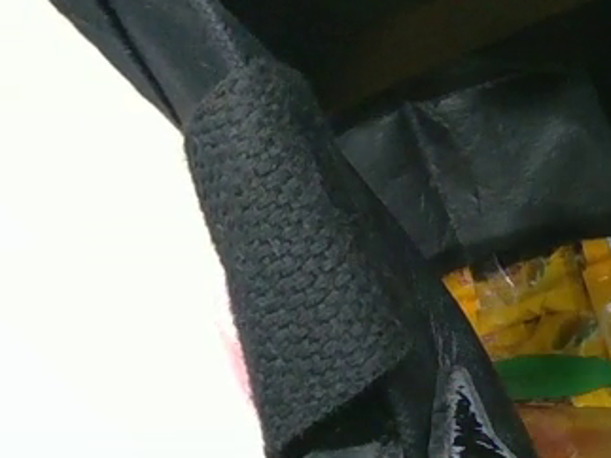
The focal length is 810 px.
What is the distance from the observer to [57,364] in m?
0.464

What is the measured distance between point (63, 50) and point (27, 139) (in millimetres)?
53

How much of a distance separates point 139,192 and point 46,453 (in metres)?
0.146

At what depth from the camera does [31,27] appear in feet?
1.611

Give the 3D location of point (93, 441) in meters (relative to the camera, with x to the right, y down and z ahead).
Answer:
(-0.107, 0.112, 0.453)

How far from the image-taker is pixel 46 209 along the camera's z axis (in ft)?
1.557

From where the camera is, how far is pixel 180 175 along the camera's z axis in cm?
45.1

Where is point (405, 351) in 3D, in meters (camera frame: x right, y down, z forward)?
(0.013, 0.016, 0.105)

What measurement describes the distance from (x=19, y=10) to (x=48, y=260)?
14.2 centimetres

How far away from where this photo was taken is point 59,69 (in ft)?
1.580

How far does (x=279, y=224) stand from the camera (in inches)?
4.28

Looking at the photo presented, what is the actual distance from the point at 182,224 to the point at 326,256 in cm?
34.9

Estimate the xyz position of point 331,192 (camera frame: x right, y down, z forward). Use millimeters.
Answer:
(4, -5, 110)

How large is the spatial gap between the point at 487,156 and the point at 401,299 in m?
0.277

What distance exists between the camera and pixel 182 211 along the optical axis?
450mm

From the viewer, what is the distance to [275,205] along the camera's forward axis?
10.9cm

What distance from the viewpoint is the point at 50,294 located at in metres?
0.469
